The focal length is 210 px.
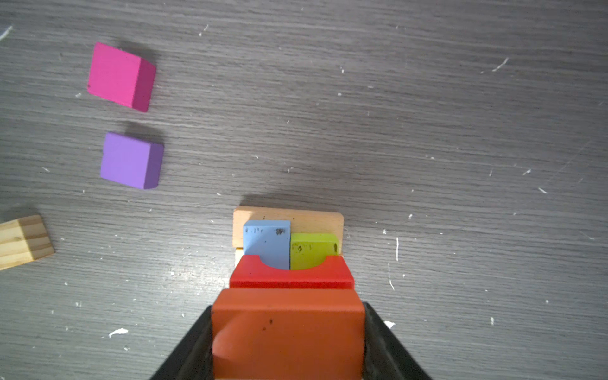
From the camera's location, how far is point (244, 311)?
0.079 m

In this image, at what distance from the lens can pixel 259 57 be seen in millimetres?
145

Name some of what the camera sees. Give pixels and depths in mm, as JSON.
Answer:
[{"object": "red arch", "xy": [291, 275], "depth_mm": 105}, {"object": "blue block", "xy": [266, 242], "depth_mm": 129}, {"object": "lime block", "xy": [312, 249], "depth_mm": 129}, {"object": "orange block", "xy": [287, 332], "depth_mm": 78}]

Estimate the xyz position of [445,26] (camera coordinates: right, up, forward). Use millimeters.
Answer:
(102, 103, 142)

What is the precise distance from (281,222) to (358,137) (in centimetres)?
7.8

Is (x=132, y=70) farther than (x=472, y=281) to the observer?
No

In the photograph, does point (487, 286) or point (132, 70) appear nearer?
point (132, 70)

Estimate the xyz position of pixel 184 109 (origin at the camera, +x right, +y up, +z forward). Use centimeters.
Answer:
(-7.5, 5.4, 15.0)

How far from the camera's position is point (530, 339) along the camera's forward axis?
0.544 feet

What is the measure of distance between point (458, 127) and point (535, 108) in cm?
5.3

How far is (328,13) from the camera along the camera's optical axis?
14.2 cm

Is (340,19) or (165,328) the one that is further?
(165,328)

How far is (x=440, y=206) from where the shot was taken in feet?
0.509

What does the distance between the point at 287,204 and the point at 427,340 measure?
0.149 meters

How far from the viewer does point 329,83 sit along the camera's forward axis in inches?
5.77

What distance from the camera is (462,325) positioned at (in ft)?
0.541

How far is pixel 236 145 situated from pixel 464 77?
0.164 m

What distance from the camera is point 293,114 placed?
14.9cm
